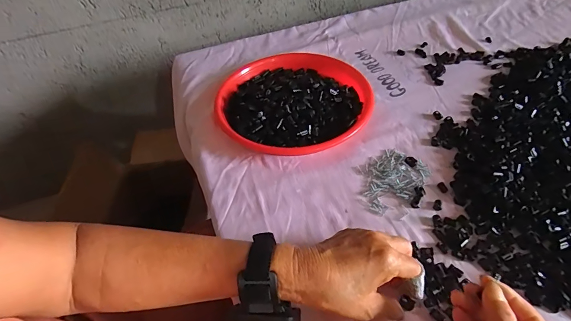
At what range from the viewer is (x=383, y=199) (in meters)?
0.436

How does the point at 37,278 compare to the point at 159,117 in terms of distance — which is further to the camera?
the point at 159,117

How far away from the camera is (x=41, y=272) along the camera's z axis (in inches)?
10.53

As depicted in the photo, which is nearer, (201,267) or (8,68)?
(201,267)

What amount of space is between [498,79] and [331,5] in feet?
1.798

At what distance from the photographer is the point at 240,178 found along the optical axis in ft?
1.566

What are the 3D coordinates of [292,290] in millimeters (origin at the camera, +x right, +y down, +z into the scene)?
(6, 114, 291)

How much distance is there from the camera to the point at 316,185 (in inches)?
17.98

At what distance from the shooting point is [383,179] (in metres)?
0.456

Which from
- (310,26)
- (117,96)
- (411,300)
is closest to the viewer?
(411,300)

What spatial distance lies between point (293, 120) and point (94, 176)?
2.180ft

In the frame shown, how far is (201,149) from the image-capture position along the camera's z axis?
51.8cm

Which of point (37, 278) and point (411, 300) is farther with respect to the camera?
point (411, 300)

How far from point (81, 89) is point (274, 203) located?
725 millimetres

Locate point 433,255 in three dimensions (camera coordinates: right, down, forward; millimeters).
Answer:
(168, 108, 379)

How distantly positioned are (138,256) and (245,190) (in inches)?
7.45

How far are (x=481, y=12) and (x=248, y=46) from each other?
51.6cm

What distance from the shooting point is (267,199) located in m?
0.448

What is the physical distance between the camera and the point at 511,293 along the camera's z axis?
0.288 meters

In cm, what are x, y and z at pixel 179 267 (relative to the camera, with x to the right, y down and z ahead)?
(-9.6, 9.6, 30.1)

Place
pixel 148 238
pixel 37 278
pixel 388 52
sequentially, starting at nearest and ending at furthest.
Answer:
1. pixel 37 278
2. pixel 148 238
3. pixel 388 52

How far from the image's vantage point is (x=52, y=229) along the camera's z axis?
0.965ft

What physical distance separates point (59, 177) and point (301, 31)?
0.726 meters
